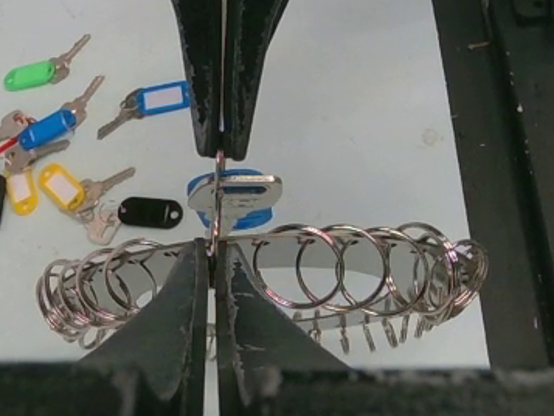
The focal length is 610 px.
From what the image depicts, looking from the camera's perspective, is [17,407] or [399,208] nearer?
[17,407]

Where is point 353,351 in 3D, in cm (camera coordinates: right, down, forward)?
(4.5, 8.6, 37.4)

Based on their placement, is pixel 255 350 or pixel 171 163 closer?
pixel 255 350

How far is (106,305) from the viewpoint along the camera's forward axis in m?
0.185

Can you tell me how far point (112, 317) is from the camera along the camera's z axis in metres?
0.182

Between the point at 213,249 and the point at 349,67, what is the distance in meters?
0.337

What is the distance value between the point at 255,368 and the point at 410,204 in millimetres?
339

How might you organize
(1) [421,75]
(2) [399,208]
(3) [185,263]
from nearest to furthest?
(3) [185,263], (2) [399,208], (1) [421,75]

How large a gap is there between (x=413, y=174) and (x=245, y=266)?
300 millimetres

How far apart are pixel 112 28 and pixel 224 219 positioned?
39.6 centimetres

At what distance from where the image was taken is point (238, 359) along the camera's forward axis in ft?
0.260

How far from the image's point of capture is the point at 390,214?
1.316 feet

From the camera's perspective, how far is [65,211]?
441 millimetres

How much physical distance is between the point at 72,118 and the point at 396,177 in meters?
0.252

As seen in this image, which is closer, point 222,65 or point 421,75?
point 222,65

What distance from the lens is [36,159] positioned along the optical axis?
18.25 inches

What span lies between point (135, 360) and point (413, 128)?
14.52 inches

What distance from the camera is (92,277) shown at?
0.172m

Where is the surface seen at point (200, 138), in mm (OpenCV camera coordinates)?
(-18, -17, 144)

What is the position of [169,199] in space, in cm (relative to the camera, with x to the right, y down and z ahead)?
(-7.7, -0.6, 43.1)

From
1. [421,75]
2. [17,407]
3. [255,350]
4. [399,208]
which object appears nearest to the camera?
[17,407]

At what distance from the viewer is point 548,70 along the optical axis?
0.416 meters

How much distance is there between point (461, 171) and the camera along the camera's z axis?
40.8 cm
